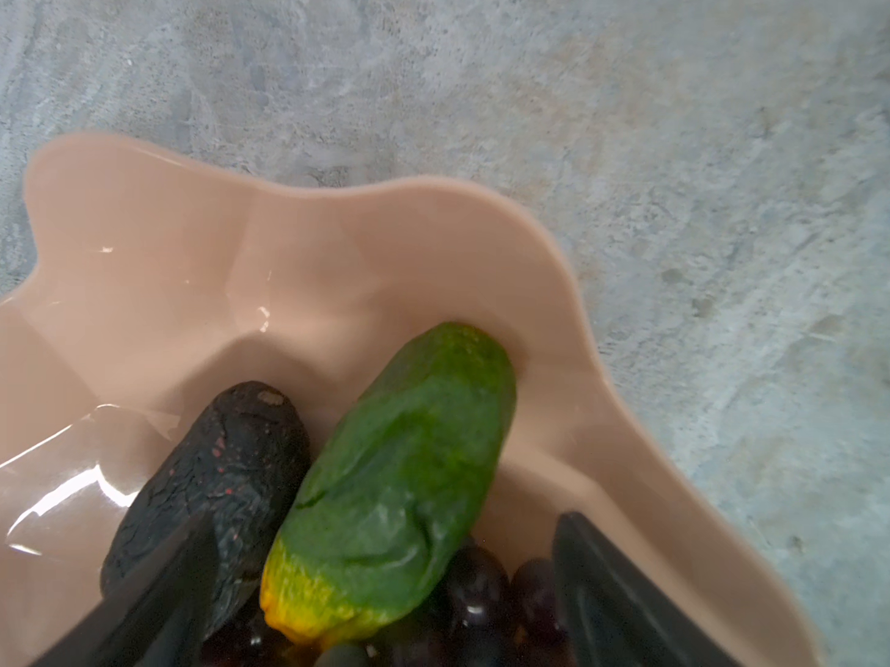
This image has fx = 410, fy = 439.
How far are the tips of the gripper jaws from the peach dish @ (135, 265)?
My estimate: 10.3 cm.

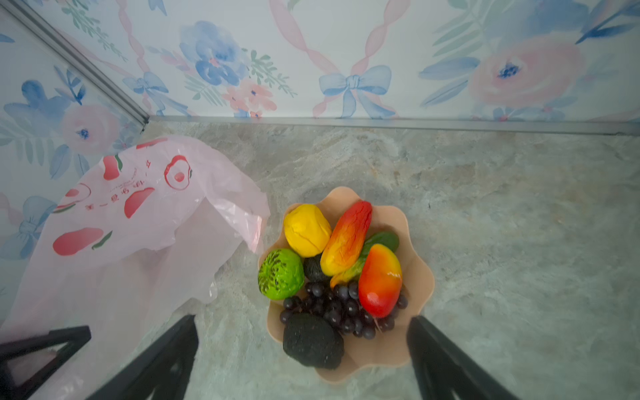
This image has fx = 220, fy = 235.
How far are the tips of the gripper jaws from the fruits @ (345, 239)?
My estimate: 23.3 cm.

